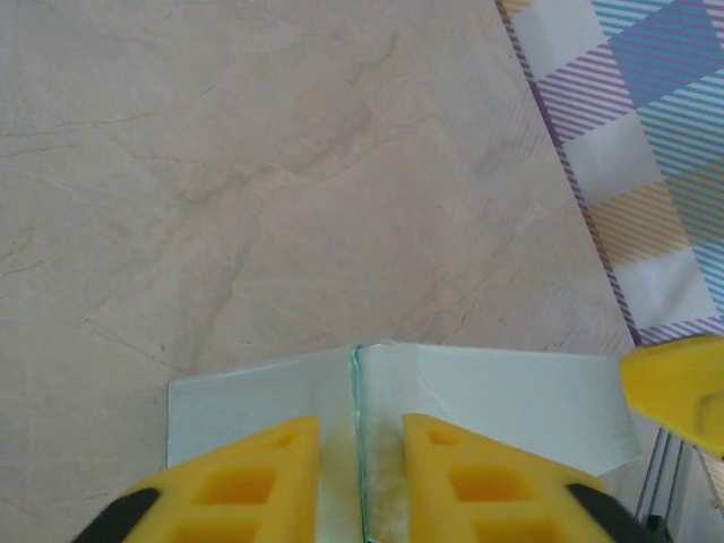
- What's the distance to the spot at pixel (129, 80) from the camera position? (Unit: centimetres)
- Depth: 18 centimetres.
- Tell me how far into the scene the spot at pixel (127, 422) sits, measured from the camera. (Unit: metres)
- I'd say 0.15 metres.
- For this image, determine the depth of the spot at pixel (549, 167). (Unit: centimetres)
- 48 centimetres from the camera.
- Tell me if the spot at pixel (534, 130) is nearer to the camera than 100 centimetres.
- yep
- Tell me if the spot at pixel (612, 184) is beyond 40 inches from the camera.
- nope
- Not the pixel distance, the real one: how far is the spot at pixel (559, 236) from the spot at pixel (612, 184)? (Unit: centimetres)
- I'd say 17 centimetres.
